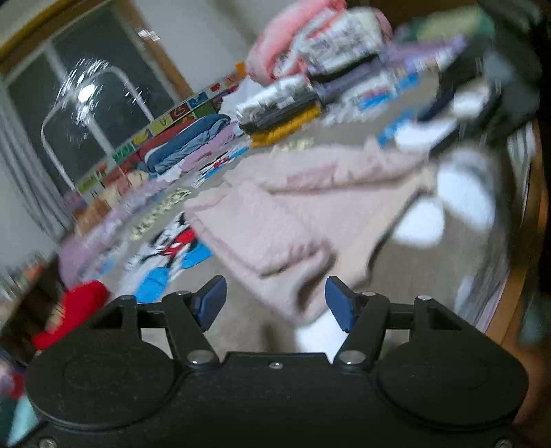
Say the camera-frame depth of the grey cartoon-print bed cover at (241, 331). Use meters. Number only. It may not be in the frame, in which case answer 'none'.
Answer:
0.196
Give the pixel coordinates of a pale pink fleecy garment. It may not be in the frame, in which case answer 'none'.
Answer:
(310, 214)
